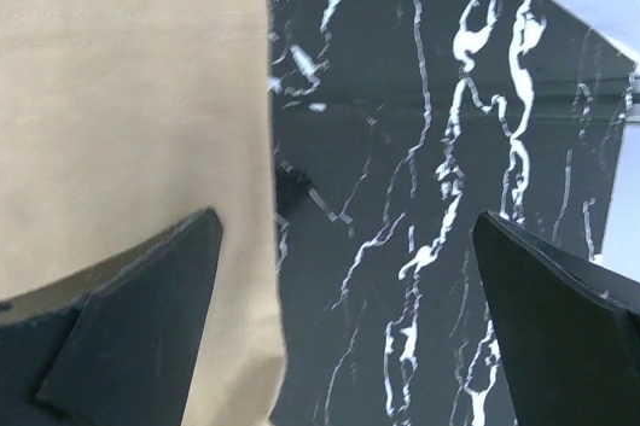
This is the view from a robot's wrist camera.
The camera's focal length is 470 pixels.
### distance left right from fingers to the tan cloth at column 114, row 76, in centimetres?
left: 6.3

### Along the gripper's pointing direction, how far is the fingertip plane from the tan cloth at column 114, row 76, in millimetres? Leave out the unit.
20

